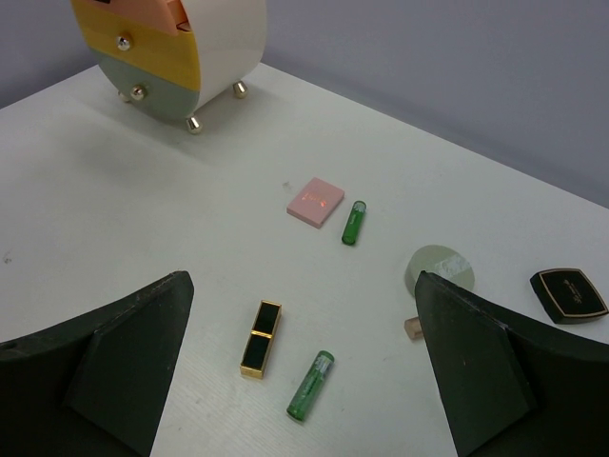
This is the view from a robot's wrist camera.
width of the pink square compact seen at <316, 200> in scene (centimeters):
5.6
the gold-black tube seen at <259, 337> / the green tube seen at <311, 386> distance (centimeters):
6.9
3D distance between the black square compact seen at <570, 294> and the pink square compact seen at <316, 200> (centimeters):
32.9
